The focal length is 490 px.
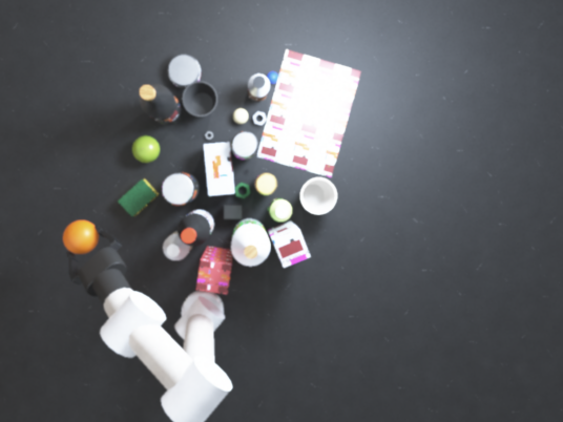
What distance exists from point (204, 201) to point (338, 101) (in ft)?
1.494

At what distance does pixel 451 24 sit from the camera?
4.446 ft

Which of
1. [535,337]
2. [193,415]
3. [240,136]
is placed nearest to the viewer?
[193,415]

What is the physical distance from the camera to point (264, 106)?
4.366 feet

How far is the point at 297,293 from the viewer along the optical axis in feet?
4.506

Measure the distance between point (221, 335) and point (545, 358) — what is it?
0.929 meters

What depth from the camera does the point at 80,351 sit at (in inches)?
52.64

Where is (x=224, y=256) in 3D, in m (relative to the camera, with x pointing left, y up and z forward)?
(0.142, -0.113, 1.219)

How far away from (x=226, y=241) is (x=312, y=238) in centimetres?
23.7

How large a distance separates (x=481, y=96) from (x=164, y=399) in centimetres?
112.0

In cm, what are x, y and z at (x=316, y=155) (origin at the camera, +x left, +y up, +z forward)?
(-9.6, 15.1, 135.1)

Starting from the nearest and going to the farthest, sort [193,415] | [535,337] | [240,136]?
[193,415] → [240,136] → [535,337]

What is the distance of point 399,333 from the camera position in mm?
1404

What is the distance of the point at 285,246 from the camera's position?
3.794 feet

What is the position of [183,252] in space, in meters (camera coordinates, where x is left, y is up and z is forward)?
(0.241, -0.101, 1.202)

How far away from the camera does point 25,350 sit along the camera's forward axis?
1.325m

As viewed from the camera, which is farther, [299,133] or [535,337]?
[535,337]

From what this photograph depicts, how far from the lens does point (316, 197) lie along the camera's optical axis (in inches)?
53.35

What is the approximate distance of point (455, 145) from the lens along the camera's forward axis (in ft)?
4.525

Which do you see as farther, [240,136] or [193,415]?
[240,136]

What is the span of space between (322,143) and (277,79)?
0.210 meters

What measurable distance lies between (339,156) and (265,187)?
26.2 centimetres

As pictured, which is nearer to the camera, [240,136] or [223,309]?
[240,136]
